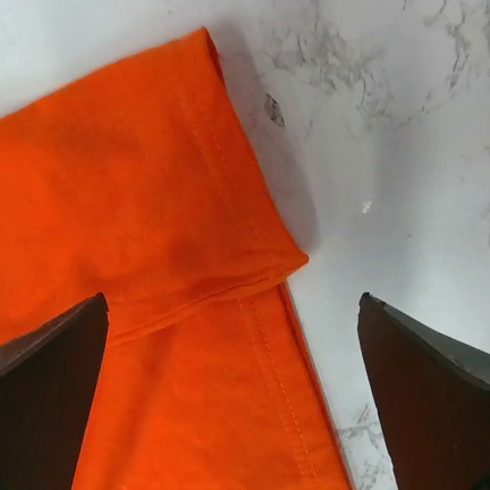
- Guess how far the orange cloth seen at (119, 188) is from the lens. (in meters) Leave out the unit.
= 0.188
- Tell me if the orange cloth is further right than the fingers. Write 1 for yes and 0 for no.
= 0
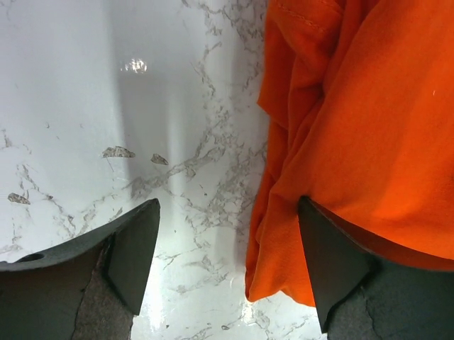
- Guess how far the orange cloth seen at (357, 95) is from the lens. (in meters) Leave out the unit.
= 0.114
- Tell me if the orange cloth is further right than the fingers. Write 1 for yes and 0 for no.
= 1
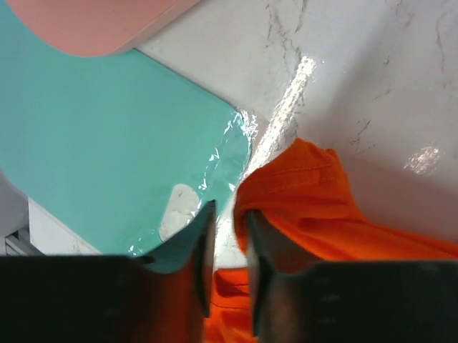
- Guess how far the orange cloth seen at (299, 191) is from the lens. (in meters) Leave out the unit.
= 0.159
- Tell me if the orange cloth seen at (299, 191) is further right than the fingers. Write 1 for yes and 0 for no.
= 1
